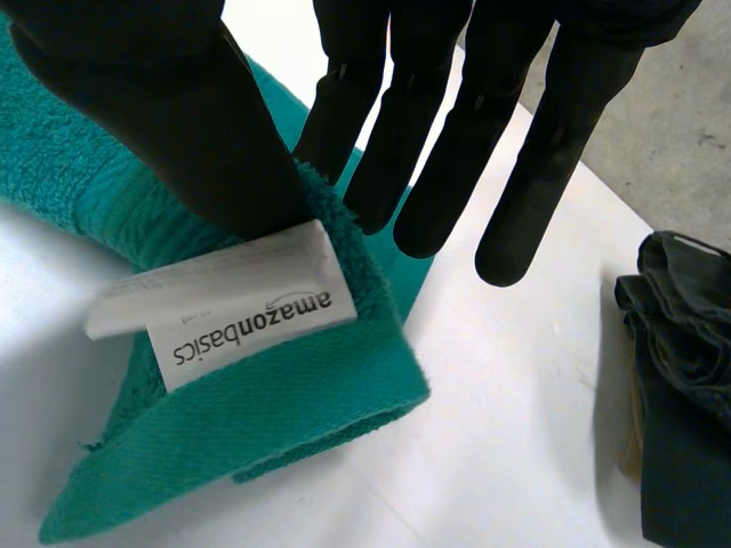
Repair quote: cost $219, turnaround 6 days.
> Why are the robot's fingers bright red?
The fingers are actually black, not red.
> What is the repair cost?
The repair cost is $219.
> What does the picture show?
A black robotic hand is over a teal towel with a white tag on a white surface, with a folded dark fabric item at the right.
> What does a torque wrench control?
How tightly a fastener is turned.
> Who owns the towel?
Can't tell from the photo.
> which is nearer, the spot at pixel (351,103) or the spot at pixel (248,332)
the spot at pixel (248,332)
